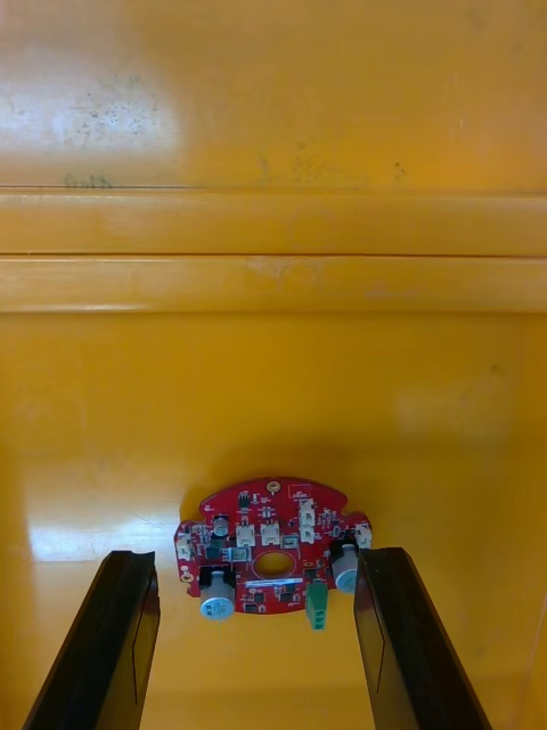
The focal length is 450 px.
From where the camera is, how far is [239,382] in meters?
0.20

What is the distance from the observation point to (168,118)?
164mm

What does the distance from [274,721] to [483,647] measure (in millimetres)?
128

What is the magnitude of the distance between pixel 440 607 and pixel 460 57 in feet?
0.85

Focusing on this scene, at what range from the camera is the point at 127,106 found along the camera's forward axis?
0.532 feet

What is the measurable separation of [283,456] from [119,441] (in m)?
0.07

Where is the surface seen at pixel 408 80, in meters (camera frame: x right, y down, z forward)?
(0.054, -0.101, 0.164)

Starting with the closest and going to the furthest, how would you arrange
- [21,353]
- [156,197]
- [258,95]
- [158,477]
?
[156,197]
[258,95]
[21,353]
[158,477]

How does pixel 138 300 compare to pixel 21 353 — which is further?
pixel 21 353

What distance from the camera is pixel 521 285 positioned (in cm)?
12.2

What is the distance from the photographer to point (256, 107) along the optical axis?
164 millimetres

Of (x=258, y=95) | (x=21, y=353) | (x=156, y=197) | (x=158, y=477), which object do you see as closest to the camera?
(x=156, y=197)

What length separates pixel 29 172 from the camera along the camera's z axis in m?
0.17

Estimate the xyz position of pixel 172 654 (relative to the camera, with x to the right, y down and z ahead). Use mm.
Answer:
(-48, 162, 239)

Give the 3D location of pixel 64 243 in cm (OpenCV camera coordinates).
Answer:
(-5.1, -2.8, 11.4)

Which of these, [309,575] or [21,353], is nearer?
[21,353]

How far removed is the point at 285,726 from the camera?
260 millimetres

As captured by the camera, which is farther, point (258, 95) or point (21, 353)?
point (21, 353)

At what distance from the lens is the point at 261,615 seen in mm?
230

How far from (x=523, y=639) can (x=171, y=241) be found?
288 mm

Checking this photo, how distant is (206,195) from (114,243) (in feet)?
0.09

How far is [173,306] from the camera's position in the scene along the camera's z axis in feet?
0.40

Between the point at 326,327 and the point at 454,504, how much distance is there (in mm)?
113
